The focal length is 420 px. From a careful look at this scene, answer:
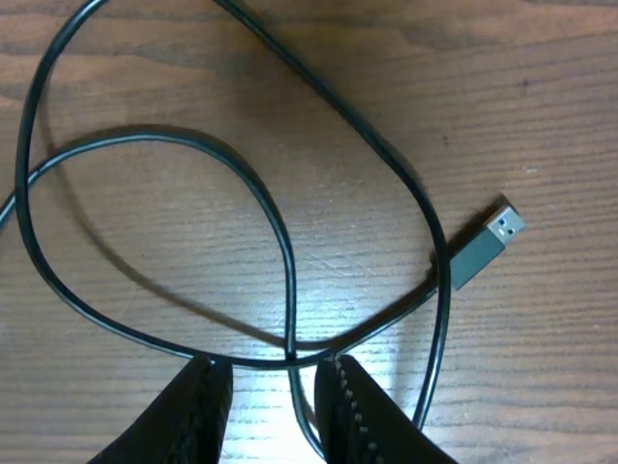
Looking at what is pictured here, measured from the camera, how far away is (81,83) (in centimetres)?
17.3

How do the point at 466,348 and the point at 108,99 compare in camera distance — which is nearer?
the point at 108,99

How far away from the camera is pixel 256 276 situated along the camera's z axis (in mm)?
187

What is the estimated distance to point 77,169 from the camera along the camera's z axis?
0.583 feet

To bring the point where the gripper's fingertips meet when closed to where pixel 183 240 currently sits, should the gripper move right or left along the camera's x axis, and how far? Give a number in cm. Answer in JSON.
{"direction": "left", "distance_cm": 4.7}

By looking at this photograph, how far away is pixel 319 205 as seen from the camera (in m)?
0.183

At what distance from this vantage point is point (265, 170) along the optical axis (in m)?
0.181

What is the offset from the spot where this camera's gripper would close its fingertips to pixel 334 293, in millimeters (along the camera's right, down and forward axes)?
(20, -7, 94)

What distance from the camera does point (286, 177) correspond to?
18.1cm

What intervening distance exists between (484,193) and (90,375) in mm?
199

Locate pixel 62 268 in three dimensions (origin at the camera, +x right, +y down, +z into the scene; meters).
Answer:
(-0.114, 0.017, 0.184)

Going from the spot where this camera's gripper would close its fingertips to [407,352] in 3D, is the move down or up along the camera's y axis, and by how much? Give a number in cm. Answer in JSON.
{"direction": "down", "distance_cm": 2.1}

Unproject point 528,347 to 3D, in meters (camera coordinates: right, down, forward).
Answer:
(0.098, 0.052, 0.195)

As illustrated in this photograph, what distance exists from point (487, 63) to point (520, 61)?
13 millimetres

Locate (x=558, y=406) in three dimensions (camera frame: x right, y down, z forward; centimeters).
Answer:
(11.3, 8.0, 19.9)

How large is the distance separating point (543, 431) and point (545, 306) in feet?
0.197

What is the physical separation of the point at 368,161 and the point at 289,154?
0.034 meters

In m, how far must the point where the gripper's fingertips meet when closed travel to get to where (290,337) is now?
0.095

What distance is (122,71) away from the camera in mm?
173

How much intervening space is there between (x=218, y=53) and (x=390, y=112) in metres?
0.077

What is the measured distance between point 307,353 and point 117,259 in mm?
97

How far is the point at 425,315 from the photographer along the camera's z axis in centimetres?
19.2

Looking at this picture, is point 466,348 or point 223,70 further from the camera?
point 466,348

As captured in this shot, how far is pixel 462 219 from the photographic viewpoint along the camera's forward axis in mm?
186
